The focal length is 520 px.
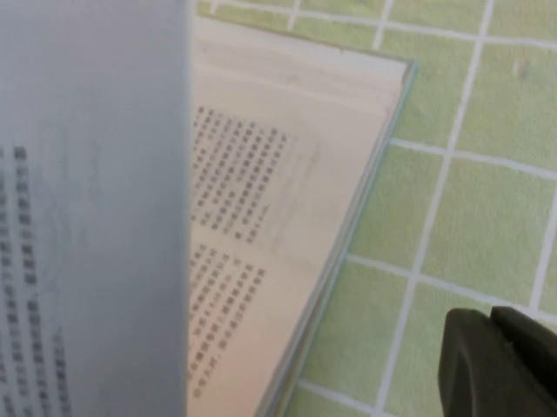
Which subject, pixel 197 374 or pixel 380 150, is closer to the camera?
pixel 197 374

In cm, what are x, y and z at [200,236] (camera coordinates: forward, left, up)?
(20.5, 2.9, -0.8)

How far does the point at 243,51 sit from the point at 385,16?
0.209ft

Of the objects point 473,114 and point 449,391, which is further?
point 473,114

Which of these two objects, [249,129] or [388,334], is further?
[249,129]

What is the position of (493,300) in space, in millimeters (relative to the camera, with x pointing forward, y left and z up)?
(184, -76, -29)

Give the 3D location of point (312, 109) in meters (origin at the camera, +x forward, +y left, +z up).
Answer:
(0.217, -0.015, 0.044)

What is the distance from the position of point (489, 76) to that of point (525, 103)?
0.018 meters

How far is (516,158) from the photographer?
195 millimetres

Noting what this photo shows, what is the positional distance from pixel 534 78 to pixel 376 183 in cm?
7.1

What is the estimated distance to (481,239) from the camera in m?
0.191

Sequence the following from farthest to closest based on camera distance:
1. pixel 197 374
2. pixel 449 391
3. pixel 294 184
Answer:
pixel 294 184 → pixel 197 374 → pixel 449 391

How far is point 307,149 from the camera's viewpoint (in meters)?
0.210

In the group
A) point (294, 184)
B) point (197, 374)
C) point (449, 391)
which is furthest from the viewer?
point (294, 184)

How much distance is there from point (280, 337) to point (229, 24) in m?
0.150

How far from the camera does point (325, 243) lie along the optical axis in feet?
0.638

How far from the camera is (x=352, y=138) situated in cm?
20.8

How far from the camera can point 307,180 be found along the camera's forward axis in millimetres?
206

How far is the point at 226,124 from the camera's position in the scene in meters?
0.224

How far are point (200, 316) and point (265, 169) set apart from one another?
0.208 ft

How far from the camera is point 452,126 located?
206 mm

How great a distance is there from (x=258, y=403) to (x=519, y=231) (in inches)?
4.29

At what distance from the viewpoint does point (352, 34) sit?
229 mm
